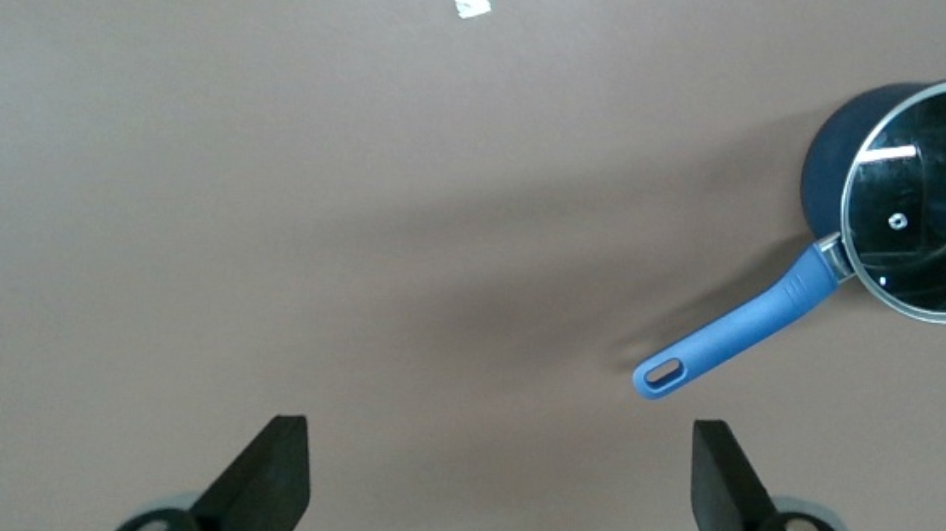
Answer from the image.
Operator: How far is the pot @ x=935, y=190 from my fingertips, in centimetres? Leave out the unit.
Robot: 39.8
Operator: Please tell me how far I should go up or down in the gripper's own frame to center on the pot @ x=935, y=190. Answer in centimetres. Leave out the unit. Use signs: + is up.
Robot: 3.4
